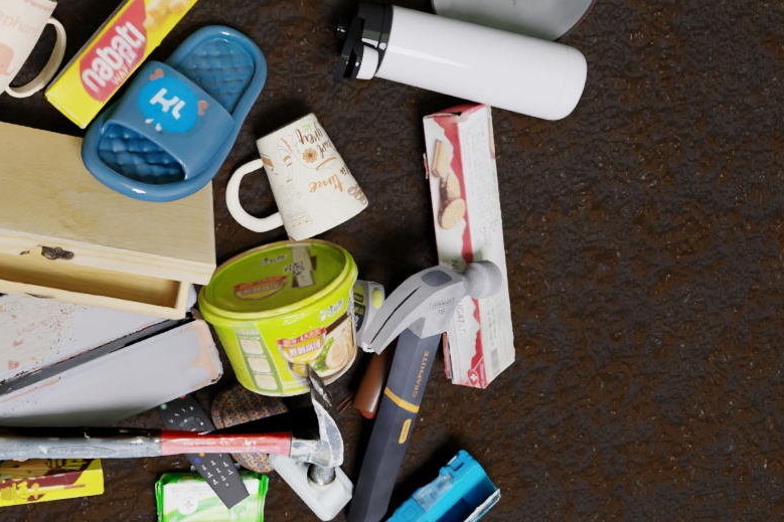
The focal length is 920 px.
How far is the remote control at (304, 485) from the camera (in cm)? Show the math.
Opposite edges: (270, 454), (330, 521)
Real size parallel to the image plane ~ 9.0 cm
Apparent size = sqrt((330 - 270)**2 + (521 - 454)**2) = 90 px
Depth = focal length * real size / apparent size = 920 * 9.0 / 90 = 92.0 cm
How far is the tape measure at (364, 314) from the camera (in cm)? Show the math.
Opposite edges: (360, 279), (360, 347)
Real size parallel to the image plane ~ 6.6 cm
Apparent size = 347 - 279 = 68 px
Depth = focal length * real size / apparent size = 920 * 6.6 / 68 = 89.3 cm
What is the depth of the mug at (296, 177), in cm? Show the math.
Opposite edges: (234, 219), (340, 154)
Real size parallel to the image plane ~ 11.5 cm
Apparent size = sqrt((340 - 234)**2 + (219 - 154)**2) = 124 px
Depth = focal length * real size / apparent size = 920 * 11.5 / 124 = 85.3 cm
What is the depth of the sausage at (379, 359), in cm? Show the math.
Opposite edges: (371, 281), (367, 419)
Real size parallel to the image plane ~ 13.8 cm
Apparent size = sqrt((371 - 367)**2 + (419 - 281)**2) = 138 px
Depth = focal length * real size / apparent size = 920 * 13.8 / 138 = 92.0 cm
